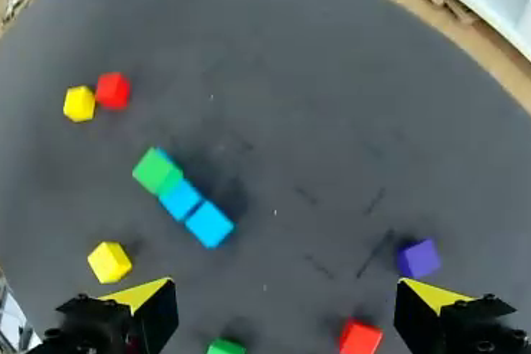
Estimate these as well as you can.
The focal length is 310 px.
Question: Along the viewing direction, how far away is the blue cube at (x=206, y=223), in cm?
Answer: 26.3 centimetres from the camera.

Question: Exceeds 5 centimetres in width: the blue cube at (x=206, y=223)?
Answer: Nope.

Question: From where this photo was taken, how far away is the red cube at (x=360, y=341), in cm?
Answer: 23.9 centimetres, roughly.

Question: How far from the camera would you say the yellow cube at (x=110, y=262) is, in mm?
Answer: It's 250 millimetres away.

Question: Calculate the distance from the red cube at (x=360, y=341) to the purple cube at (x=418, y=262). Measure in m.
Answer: Looks like 0.089 metres.

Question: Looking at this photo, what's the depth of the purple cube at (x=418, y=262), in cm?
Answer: The purple cube at (x=418, y=262) sits about 25.5 centimetres away.

